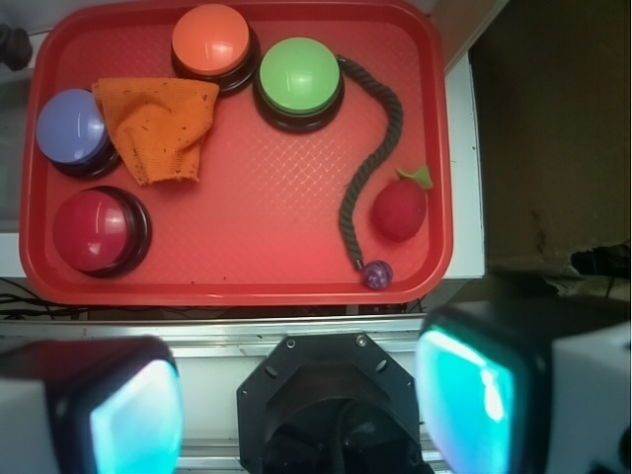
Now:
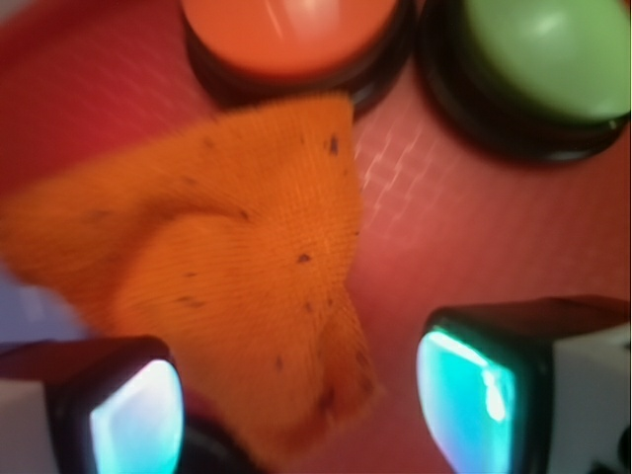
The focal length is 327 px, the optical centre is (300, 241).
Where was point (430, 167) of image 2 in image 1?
[252, 120]
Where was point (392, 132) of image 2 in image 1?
[243, 104]
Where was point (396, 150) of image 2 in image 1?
[242, 110]
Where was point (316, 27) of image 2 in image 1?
[219, 58]
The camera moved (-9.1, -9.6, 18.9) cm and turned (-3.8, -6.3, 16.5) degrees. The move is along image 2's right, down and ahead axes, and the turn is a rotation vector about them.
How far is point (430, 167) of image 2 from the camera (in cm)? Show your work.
In image 1: (252, 120)
Lens distortion: small
Without the rotation = (252, 120) rotated by (3.8, 6.3, -16.5) degrees = (251, 111)
Shift in x = 251 - 430 = -179 px
Pixels from centre = 251 - 300 = -49 px
Depth = (focal length × move right - pixels from centre × move ahead) / shift = (327 × (-9.1) - (-49) × 18.9) / (-179) = (-2975.7 - (-926.1)) / (-179) = -2049.6 / (-179) = 11.5 cm
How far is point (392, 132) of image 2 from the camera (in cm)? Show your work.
In image 1: (243, 104)
Lens distortion: small
Without the rotation = (243, 104) rotated by (3.8, 6.3, -16.5) degrees = (238, 98)
Shift in x = 238 - 392 = -154 px
Pixels from centre = 238 - 300 = -62 px
Depth = (focal length × move right - pixels from centre × move ahead) / shift = (327 × (-9.1) - (-62) × 18.9) / (-154) = (-2975.7 - (-1171.8)) / (-154) = -1803.9 / (-154) = 11.7 cm
